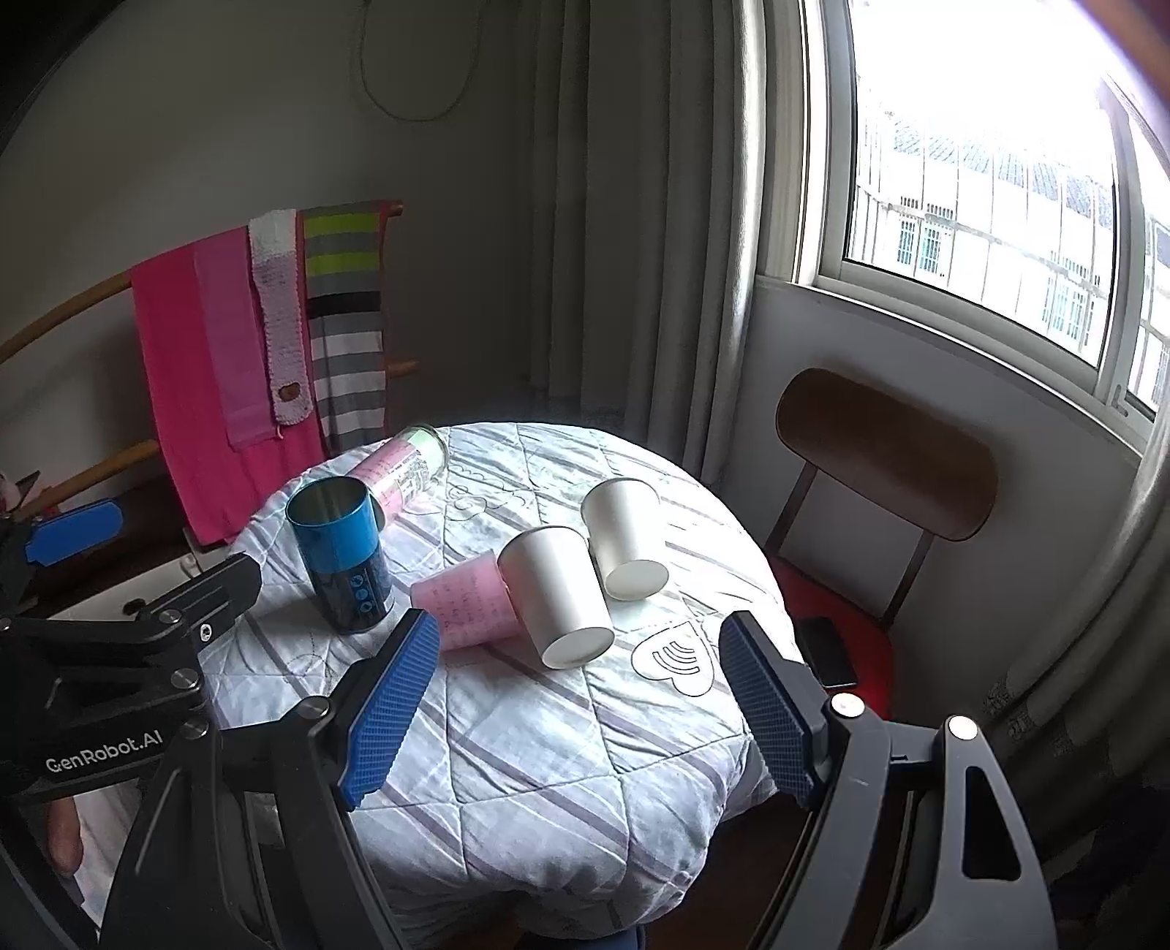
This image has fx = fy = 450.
Moving at the same steady speed straight from the camera, which could the gripper reach first, the dark phone or the blue metal cup located at x=347, y=542?
the blue metal cup

Numbering them 1 and 2 from the right in this photo, which gets number 1, the dark phone or the white paper cup located at x=546, y=568?
the dark phone

If someone said the dark phone is nearer the camera than the white paper cup located at x=546, y=568, would they be right or wrong?
wrong

Slicing the image top to bottom at a point between the blue metal cup located at x=347, y=542 and the dark phone, would the dark phone be in the left or right half?
right

Looking at a see-through print of this image from behind, is the white paper cup located at x=546, y=568 to the right or left of the blue metal cup located at x=347, y=542?
left

